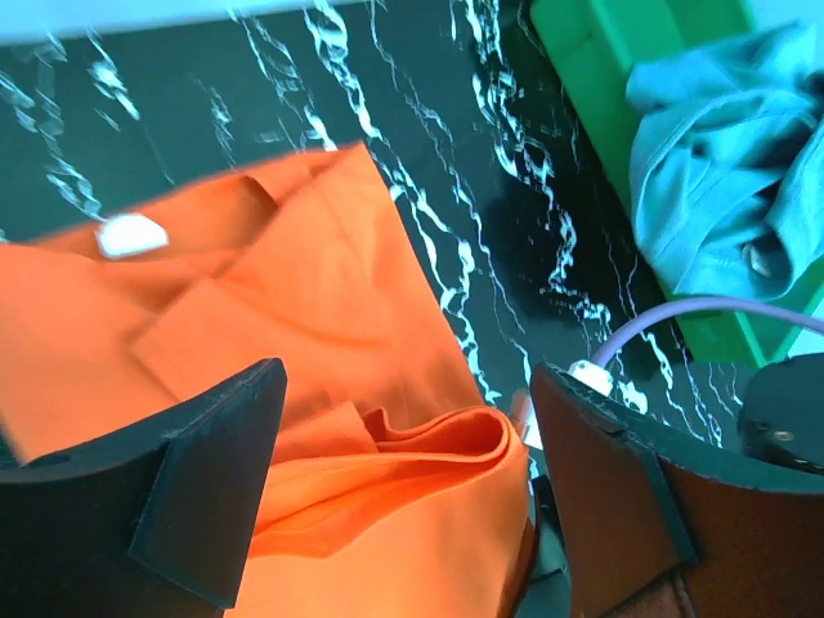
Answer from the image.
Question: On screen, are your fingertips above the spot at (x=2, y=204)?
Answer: no

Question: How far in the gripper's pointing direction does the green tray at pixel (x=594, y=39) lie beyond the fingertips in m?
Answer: 0.319 metres

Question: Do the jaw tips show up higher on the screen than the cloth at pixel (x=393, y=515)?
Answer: yes

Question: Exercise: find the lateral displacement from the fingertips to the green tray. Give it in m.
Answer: 0.136 metres to the right

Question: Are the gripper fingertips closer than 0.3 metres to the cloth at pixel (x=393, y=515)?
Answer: yes

